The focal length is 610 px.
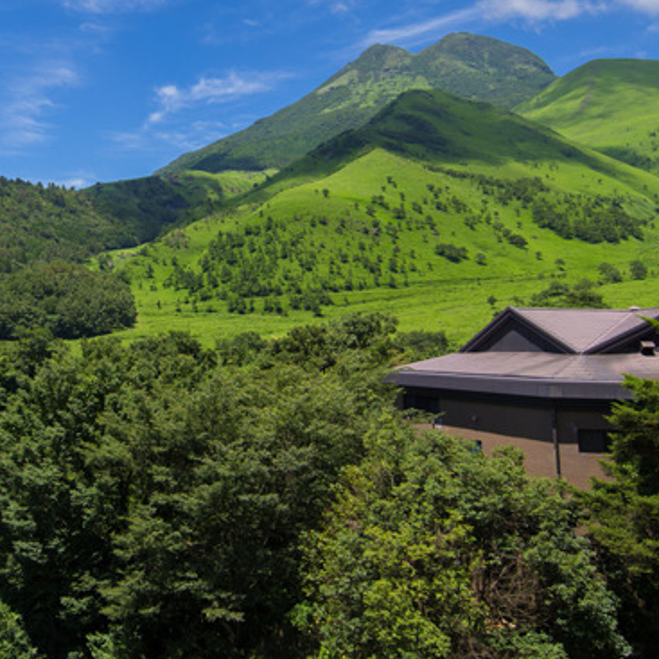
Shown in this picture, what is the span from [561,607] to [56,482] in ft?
52.8

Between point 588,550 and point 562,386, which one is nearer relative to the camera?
point 588,550

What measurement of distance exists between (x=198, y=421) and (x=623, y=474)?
1266 cm

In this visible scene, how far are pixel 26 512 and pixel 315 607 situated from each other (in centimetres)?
1063

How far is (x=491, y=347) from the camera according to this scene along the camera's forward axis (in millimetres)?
31872

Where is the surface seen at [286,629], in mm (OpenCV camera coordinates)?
(-1277, 9149, 20279)

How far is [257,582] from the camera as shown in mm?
19432

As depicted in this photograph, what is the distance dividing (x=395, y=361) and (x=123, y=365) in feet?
91.3

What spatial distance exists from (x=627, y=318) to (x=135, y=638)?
22350mm

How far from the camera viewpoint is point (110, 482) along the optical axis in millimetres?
21322

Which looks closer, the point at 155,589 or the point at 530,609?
the point at 530,609

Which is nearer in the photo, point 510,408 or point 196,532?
point 196,532

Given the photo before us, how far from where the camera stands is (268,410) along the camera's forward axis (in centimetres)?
2096

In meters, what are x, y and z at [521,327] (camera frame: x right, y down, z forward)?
(9.27, -0.12, 29.37)

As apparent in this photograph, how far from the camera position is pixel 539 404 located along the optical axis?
937 inches

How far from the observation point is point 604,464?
17.7 m

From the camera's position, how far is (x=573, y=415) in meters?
22.7

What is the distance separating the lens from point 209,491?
18106mm

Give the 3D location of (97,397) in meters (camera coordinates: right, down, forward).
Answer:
(-8.99, 2.58, 24.88)

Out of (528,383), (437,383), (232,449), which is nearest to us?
(232,449)

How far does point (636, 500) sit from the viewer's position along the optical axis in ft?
51.0

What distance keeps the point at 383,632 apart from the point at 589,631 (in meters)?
5.06

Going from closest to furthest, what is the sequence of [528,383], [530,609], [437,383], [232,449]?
[530,609]
[232,449]
[528,383]
[437,383]
